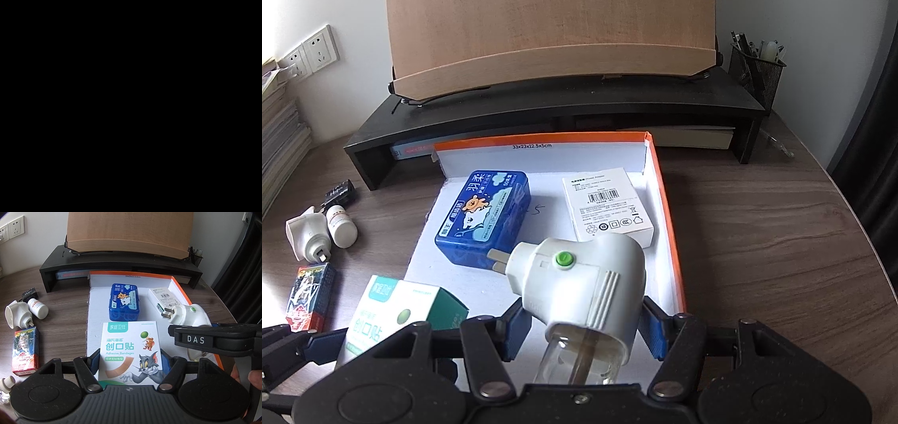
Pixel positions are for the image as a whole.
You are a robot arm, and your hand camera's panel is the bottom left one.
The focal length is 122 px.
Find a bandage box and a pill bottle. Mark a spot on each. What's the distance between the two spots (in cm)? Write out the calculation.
Bandage box: pixel (131, 352), depth ≈ 12.8 cm
Pill bottle: pixel (38, 308), depth ≈ 19.7 cm
Offset in the image plane ≈ 20.0 cm
Depth offset = 19.7 − 12.8 = 6.9 cm
Distance = √(offset in the image plane² + depth offset²) = √(20.0² + 6.9²) = 21.2 cm
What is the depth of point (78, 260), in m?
0.249
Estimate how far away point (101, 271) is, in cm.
27.0
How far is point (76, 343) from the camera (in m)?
0.203
